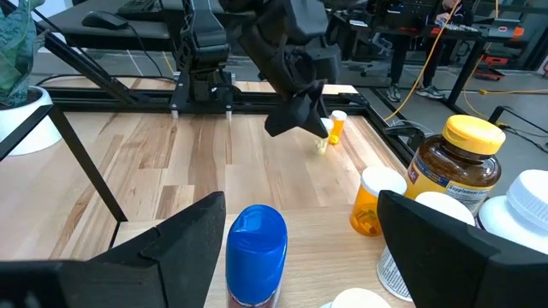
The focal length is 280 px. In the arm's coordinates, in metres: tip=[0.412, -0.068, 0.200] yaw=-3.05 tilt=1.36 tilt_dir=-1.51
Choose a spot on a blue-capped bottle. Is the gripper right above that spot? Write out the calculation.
Blue-capped bottle: pixel (258, 233)
Where the gripper would land: below the image
Gap right in the image ≈ -0.017 m
Gap up in the image ≈ 0.044 m
Image right, in the arm's axes = (cos(yaw), sin(yaw)) = (cos(-3.05), sin(-3.05)) = (-0.996, -0.091)
Image up, in the arm's axes = (-sin(yaw), cos(yaw)) = (0.091, -0.996)
Move = gap right · image right + gap up · image up = -0.017 · (-0.996, -0.091) + 0.044 · (0.091, -0.996) = (0.021, -0.042) m
Target = tip + move = (0.412, -0.068) + (0.021, -0.042) = (0.433, -0.110) m
Length of the move = √(0.021² + (-0.042)²) = 0.047 m
Lined up (within 0.02 m)? 0.047 ≥ 0.02, so no
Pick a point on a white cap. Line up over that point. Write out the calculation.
White cap: pixel (527, 192)
Where the gripper would land: below the image
Gap right in the image ≈ 0.163 m
Gap up in the image ≈ 0.062 m
Image right, in the arm's axes = (cos(yaw), sin(yaw)) = (cos(-3.05), sin(-3.05)) = (-0.996, -0.091)
Image up, in the arm's axes = (-sin(yaw), cos(yaw)) = (0.091, -0.996)
Move = gap right · image right + gap up · image up = 0.163 · (-0.996, -0.091) + 0.062 · (0.091, -0.996) = (-0.157, -0.077) m
Target = tip + move = (0.412, -0.068) + (-0.157, -0.077) = (0.255, -0.145) m
Length of the move = √((-0.157)² + (-0.077)²) = 0.175 m
Lined up before moving (within 0.02 m)? 0.175 ≥ 0.02, so no
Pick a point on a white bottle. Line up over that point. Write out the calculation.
White bottle: pixel (512, 216)
Where the gripper would land: below the image
Gap right in the image ≈ 0.165 m
Gap up in the image ≈ 0.061 m
Image right, in the arm's axes = (cos(yaw), sin(yaw)) = (cos(-3.05), sin(-3.05)) = (-0.996, -0.091)
Image up, in the arm's axes = (-sin(yaw), cos(yaw)) = (0.091, -0.996)
Move = gap right · image right + gap up · image up = 0.165 · (-0.996, -0.091) + 0.061 · (0.091, -0.996) = (-0.159, -0.076) m
Target = tip + move = (0.412, -0.068) + (-0.159, -0.076) = (0.253, -0.144) m
Length of the move = √((-0.159)² + (-0.076)²) = 0.176 m
Lined up before moving (within 0.02 m)? 0.176 ≥ 0.02, so no
